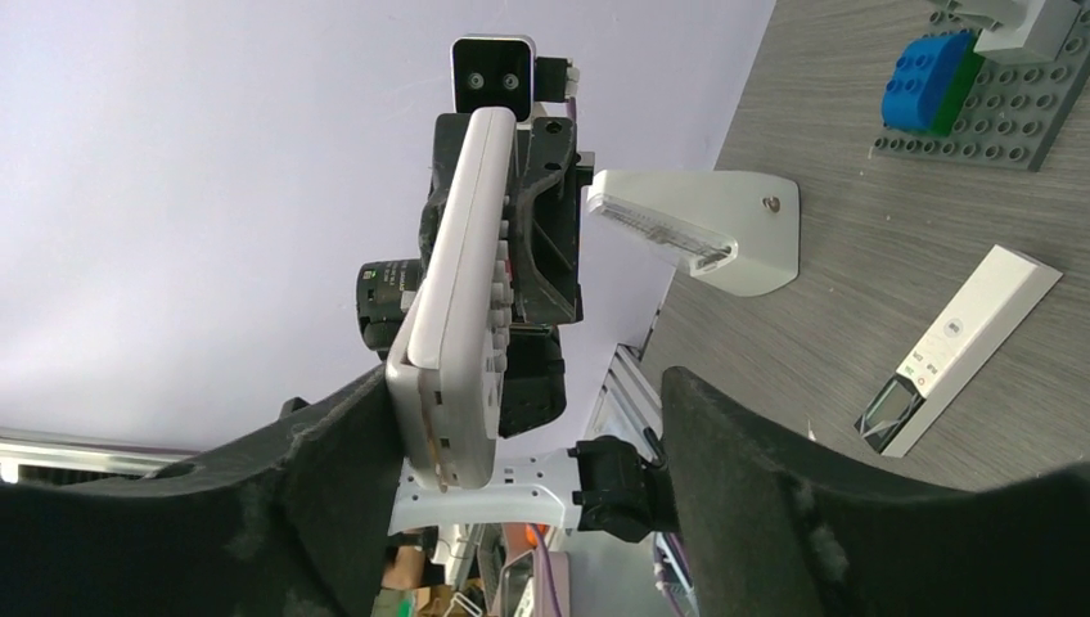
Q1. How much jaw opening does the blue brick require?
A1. About 39 mm

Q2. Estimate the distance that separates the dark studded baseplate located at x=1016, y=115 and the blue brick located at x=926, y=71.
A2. About 61 mm

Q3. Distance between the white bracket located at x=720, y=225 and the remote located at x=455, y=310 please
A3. About 433 mm

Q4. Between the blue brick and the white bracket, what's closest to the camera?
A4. The blue brick

